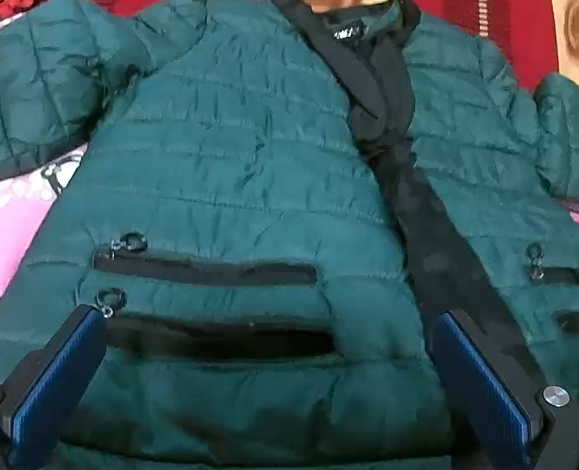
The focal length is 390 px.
So how far away from us is the dark green quilted jacket at pixel 223,146 in this picture? Tell me briefly. Answer: Approximately 259 mm.
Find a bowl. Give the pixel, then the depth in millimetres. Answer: I can't tell, because I don't see any bowl.
For this image, determine the depth of the spot at 488,131. Answer in a sentence. Answer: The spot at 488,131 sits about 367 mm away.
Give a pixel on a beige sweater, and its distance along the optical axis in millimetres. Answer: There isn't a beige sweater in this view.
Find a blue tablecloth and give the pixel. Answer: I'd need a view that shows the blue tablecloth, and this one doesn't.
